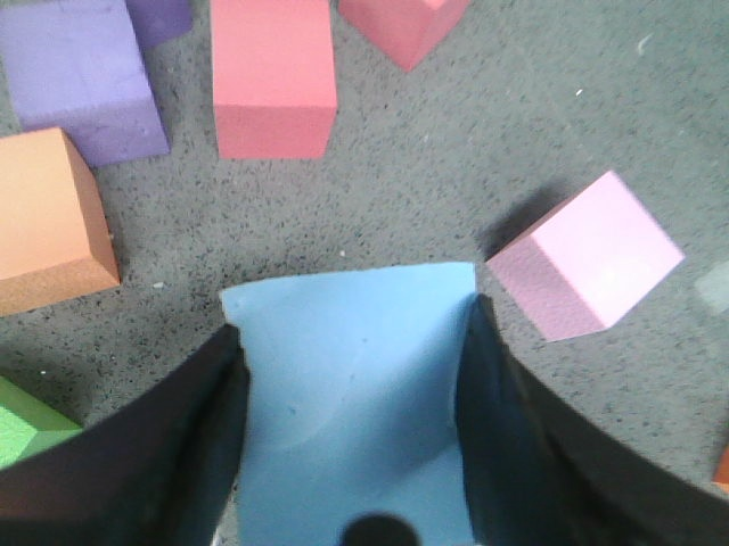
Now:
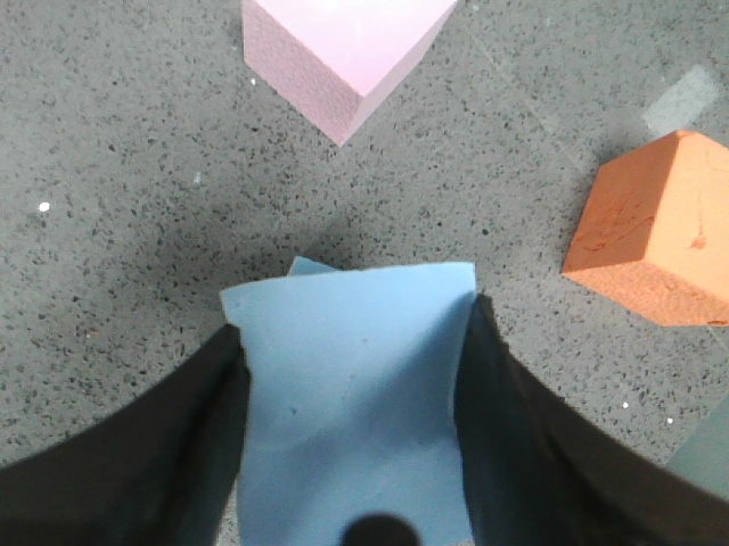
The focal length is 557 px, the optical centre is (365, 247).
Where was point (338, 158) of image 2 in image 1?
[548, 352]
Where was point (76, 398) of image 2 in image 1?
hidden
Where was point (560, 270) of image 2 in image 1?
[717, 479]
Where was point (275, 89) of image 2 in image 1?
[507, 289]
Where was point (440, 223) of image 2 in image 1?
[623, 421]
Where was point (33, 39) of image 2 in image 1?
[342, 225]
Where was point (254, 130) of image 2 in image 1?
hidden
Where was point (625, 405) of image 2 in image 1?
out of view
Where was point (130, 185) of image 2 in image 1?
hidden
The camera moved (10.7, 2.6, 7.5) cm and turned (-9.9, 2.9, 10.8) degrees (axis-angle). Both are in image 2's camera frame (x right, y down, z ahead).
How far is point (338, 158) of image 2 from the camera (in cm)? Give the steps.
Match in image 1: (548, 352)
Lens distortion: small
Without the rotation = (548, 352) rotated by (9.9, -2.9, -10.8) degrees = (522, 222)
Disparity in x = 522 - 338 = 184 px
Pixels from centre = 522 - 365 = 157 px
Depth = (focal length · move right - pixels from centre · move ahead) / disparity = (557 · 10.7 - 157 · 7.5) / 184 = (5959.9 - 1177.5) / 184 = 4782.4 / 184 = 26.0 cm
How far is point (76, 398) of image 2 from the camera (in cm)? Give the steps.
Match in image 1: hidden, so can't triangulate
Estimated depth ≈ 22.5 cm
